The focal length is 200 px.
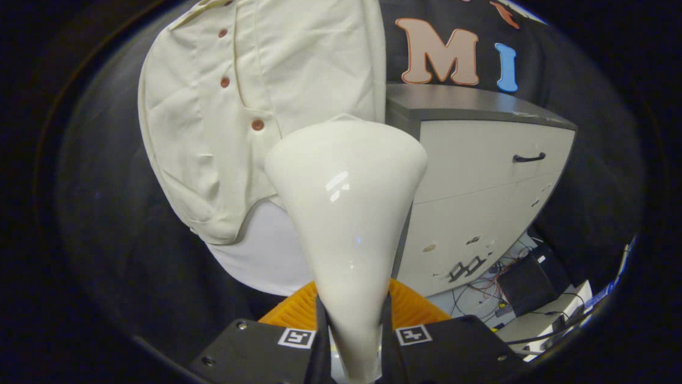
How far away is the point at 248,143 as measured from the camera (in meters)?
0.223

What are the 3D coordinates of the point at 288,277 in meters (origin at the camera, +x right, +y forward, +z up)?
(-0.116, 0.377, -0.206)

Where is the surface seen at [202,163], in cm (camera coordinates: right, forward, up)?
(-20.4, 23.7, 5.0)

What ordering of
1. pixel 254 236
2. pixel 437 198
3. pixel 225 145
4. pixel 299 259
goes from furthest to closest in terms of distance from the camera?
1. pixel 299 259
2. pixel 254 236
3. pixel 437 198
4. pixel 225 145

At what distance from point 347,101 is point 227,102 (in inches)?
5.85

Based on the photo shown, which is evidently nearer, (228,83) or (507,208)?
(228,83)

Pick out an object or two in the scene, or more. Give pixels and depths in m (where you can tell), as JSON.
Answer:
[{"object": "cabinet", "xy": [485, 179], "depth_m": 0.263}, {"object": "white underlayer", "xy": [254, 258], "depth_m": 0.347}, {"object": "small square black-and-white marker", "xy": [413, 335], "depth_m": 0.056}, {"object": "dark handle", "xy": [529, 157]}, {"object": "cream shirt", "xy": [254, 94], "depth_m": 0.192}, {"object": "black box", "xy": [527, 282]}]

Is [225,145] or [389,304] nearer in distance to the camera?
[389,304]

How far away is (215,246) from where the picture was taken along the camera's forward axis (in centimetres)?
33.4

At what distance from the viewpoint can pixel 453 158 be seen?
0.751ft

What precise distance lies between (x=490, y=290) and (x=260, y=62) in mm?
1565

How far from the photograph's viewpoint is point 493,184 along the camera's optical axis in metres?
0.274

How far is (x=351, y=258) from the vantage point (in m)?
0.100

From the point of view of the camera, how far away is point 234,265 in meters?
0.363

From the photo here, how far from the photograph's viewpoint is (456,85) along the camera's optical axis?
0.525m

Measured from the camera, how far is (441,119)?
0.632 feet

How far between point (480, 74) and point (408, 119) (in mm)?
683

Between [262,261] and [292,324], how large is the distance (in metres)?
0.318
